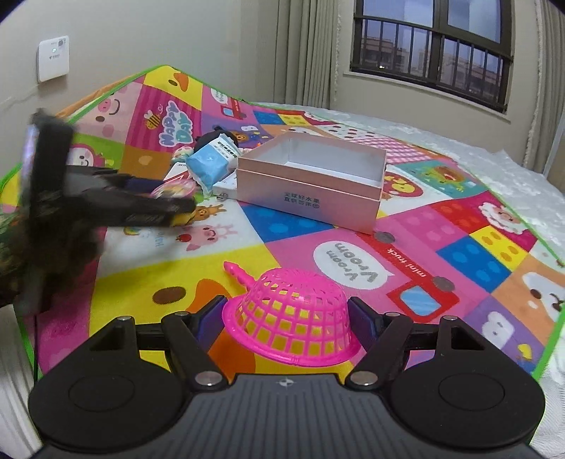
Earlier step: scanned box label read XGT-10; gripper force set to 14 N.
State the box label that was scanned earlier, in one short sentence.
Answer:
The scanned box label was XGT-10.
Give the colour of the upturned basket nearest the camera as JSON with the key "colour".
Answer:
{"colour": "pink"}
At what distance from the camera does the colourful play mat seen at (459, 247) appear? No need to be exact. Write numbers in words.
Answer:
thirty-one centimetres
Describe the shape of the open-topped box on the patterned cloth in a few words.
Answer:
Rectangular with straight sides
Could you estimate how far the pink box seen at (311, 176) is from the camera? No need to be exact. Write numbers in words.
Answer:
thirty-one centimetres
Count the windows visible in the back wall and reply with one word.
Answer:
One
